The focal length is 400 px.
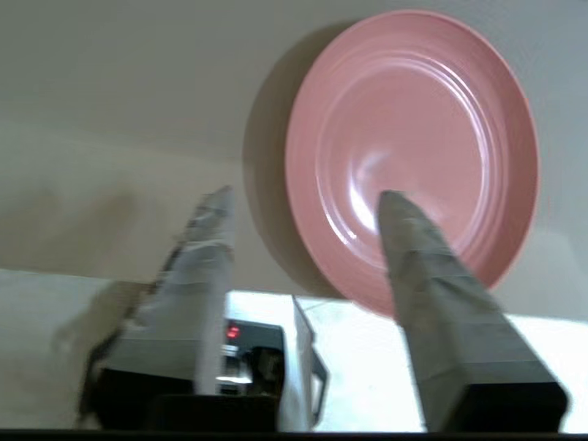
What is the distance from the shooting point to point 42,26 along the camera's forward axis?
19.9cm

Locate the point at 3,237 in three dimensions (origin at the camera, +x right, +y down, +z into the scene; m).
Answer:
(-0.148, 0.009, 0.194)

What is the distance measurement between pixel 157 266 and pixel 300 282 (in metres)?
0.091

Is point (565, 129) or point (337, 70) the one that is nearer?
point (337, 70)

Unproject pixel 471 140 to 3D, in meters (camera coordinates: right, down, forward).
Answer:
(0.137, -0.062, 0.316)

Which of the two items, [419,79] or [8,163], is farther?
[419,79]

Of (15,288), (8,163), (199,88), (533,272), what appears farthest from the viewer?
(15,288)

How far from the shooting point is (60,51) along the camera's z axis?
0.665 feet

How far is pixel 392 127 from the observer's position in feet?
0.938

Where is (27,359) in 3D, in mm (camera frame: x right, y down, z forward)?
(-631, 328, 899)

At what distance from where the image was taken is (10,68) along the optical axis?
194 millimetres

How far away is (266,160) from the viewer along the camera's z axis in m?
0.250

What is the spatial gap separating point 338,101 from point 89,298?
89.4cm

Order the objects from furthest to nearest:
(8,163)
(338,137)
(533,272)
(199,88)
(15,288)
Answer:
(15,288) > (533,272) > (338,137) > (199,88) > (8,163)

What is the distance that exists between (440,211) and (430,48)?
0.389 feet

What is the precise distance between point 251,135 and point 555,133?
278 millimetres

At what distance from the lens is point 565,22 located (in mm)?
356

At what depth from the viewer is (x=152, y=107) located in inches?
8.74

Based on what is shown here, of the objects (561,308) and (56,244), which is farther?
(561,308)

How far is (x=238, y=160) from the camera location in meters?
0.243

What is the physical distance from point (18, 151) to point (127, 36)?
0.278 ft

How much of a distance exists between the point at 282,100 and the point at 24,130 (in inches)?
5.73

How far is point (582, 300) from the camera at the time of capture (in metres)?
0.378
